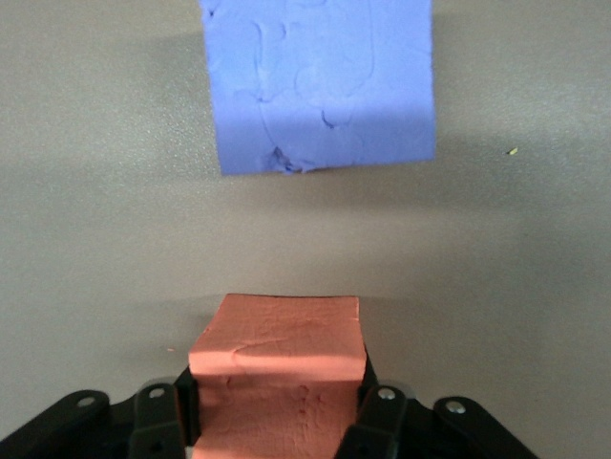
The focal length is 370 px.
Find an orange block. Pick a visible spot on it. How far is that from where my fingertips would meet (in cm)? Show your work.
Where the fingertips would meet: at (285, 373), depth ≈ 16.4 cm
Orange block: at (277, 362), depth ≈ 12.1 cm
Ahead = object depth - fingertip depth = 12.1 - 16.4 = -4.3 cm
Right of the fingertips ≈ 0.0 cm
Down from the fingertips ≈ -2.0 cm
Total distance = sqrt(ahead^2 + right^2 + down^2) = sqrt((-4.3)^2 + 0.0^2 + (-2.0)^2) = 4.7 cm
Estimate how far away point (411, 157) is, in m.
0.104
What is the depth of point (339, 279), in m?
0.173
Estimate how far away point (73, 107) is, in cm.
16.0
